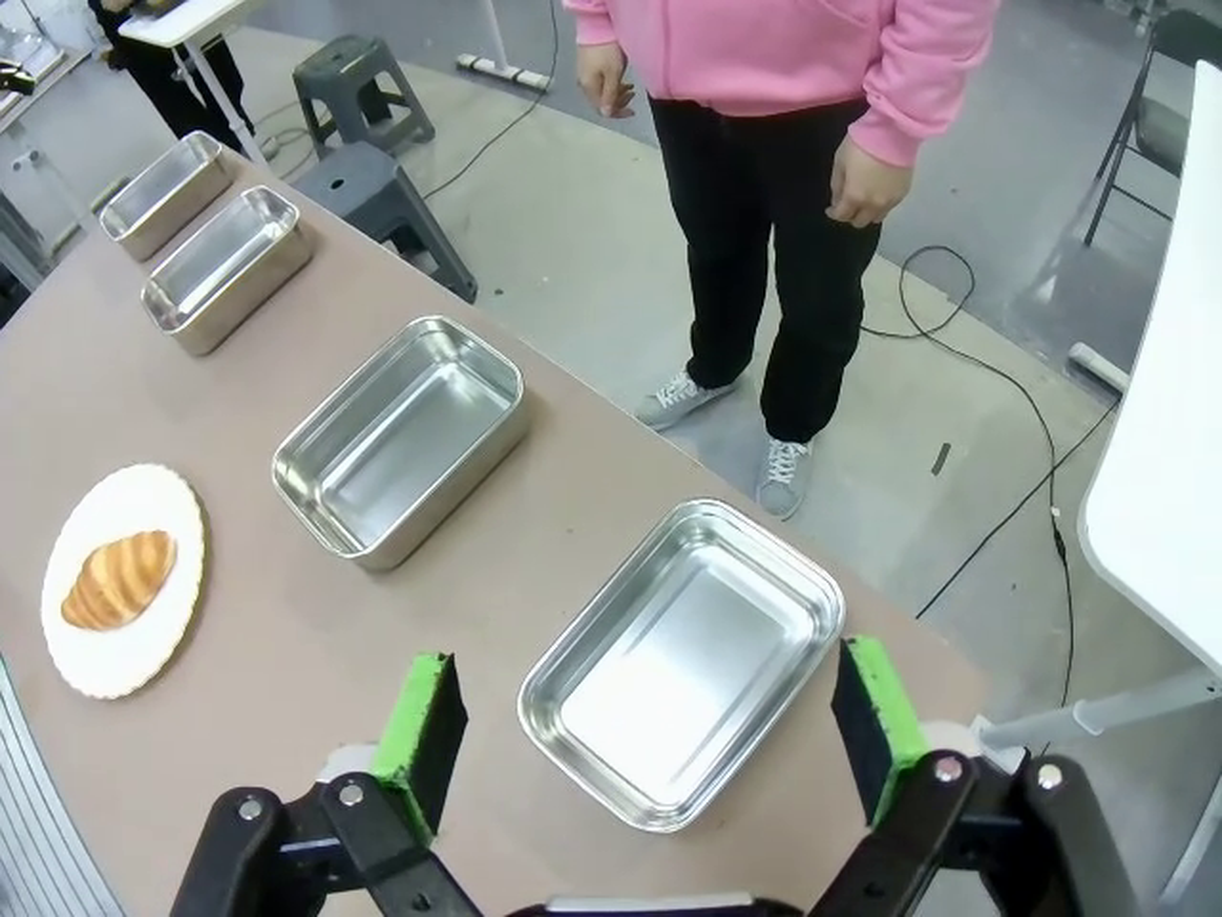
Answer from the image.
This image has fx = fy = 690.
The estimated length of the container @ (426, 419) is 194 millimetres.
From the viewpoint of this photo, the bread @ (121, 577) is 472 millimetres away.
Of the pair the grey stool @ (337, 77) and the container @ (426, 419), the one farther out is the grey stool.
